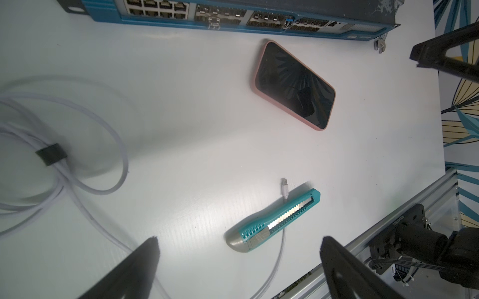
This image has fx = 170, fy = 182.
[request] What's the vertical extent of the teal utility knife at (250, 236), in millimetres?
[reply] approx. 16 millimetres
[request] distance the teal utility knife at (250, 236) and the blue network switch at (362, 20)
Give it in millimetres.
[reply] approx. 344 millimetres
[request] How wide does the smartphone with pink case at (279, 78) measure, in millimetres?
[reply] approx. 77 millimetres
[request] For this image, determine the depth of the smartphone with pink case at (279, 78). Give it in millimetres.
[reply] approx. 241 millimetres
